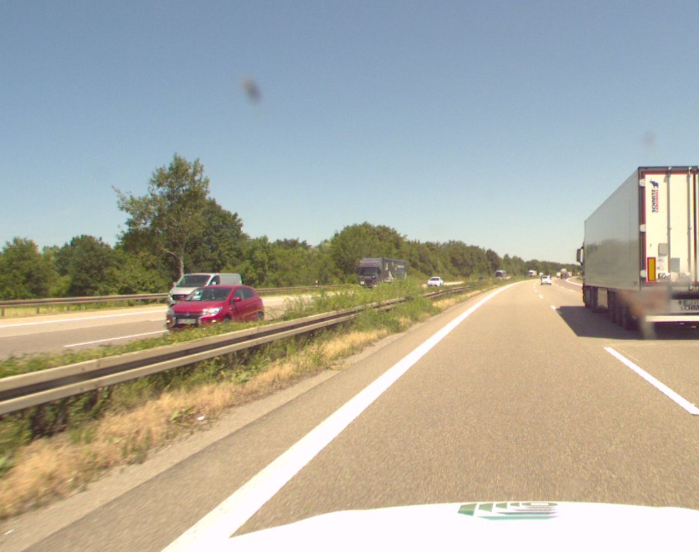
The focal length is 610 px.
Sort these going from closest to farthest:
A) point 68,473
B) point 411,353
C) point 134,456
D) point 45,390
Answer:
point 68,473
point 134,456
point 45,390
point 411,353

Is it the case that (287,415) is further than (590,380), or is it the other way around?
(590,380)

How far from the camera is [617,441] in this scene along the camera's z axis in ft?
16.8

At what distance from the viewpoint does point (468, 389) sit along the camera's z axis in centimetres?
804

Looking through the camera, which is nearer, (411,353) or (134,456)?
(134,456)

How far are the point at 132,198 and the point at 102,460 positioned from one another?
47.1 metres

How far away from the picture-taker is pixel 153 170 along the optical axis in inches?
1988

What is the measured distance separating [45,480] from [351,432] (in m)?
2.38

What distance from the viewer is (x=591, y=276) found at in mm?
23646

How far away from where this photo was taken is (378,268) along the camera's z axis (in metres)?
74.8

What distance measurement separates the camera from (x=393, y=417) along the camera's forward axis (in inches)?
270

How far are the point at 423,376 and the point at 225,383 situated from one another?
9.17 ft

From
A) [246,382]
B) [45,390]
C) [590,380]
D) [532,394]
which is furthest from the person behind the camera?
[246,382]

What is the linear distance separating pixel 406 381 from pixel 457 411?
6.94 ft

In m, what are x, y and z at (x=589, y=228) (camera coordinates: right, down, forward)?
(10.07, -1.97, 24.09)

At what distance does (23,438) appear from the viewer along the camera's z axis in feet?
19.7

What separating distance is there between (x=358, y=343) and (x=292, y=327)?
2.11 m

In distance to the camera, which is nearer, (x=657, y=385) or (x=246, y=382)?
(x=657, y=385)

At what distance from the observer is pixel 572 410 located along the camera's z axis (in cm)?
641

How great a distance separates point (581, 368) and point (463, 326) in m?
9.14

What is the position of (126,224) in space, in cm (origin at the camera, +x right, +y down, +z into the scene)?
(-1527, -376, 5001)

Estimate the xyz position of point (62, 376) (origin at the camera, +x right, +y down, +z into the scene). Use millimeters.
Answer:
(-2568, 933, 6659)

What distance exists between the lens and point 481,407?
6.98 m
